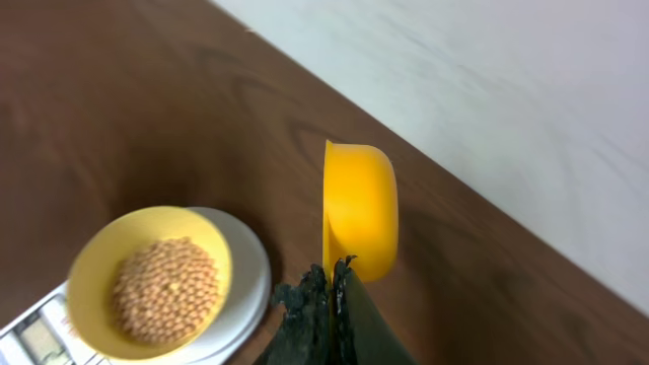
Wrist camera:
How far into the scene is the point at (x=17, y=275), counting from the camera? Use meters.
0.315 metres
Determine the additional camera distance of the point at (x=250, y=47) over the point at (x=114, y=202). Use meters.
0.170 metres
Which of these is closer to the viewer: the point at (x=595, y=87) or the point at (x=543, y=121)?
The point at (x=595, y=87)
If you measured from the camera, would the point at (x=61, y=288) or the point at (x=603, y=212) be closer?
The point at (x=61, y=288)
What's the distance between the point at (x=61, y=288) and the point at (x=543, y=121)? Use meters.
0.508 metres
Quick check: how far is the point at (x=603, y=212) from the point at (x=17, y=275)? Use meters.
0.625 metres
